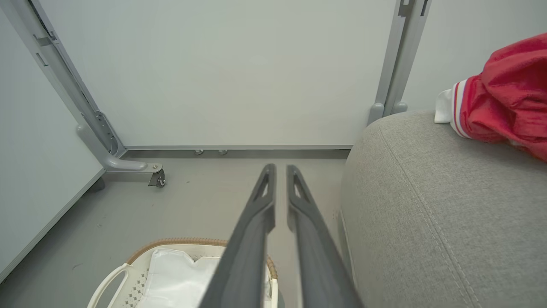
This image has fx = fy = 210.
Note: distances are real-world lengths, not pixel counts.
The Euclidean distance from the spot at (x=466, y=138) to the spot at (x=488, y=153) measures four centimetres.
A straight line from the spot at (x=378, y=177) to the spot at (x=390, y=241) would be ten centimetres long.
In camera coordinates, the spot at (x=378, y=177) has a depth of thirty-two centimetres.
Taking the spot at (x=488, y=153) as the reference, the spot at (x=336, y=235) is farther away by thirty-four centimetres.
